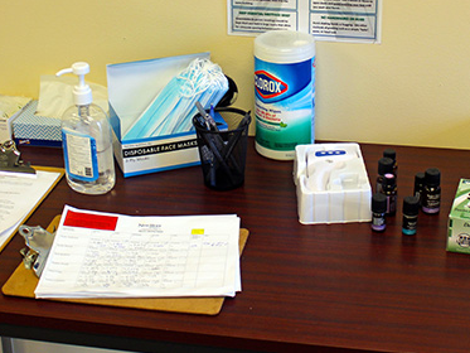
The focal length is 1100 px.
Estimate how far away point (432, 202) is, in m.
1.580
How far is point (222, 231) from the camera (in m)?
1.541
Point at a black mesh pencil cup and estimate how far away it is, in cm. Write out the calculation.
Location: (223, 148)
Edges: (222, 189), (224, 107)
Size in pixels = sqrt((224 - 222)^2 + (189 - 107)^2) = 82 px
True size: about 12.2 cm
Distance from the camera = focal length * true size / size in pixels = 1100 * 12.2 / 82 = 163.7 cm
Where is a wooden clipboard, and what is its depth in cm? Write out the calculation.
Location: (153, 304)
Edges: (6, 281), (223, 299)
Size in pixels = sqrt((223 - 6)^2 + (299 - 281)^2) = 218 px
True size: about 28.5 cm
Distance from the camera = focal length * true size / size in pixels = 1100 * 28.5 / 218 = 143.8 cm
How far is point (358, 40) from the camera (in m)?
1.732
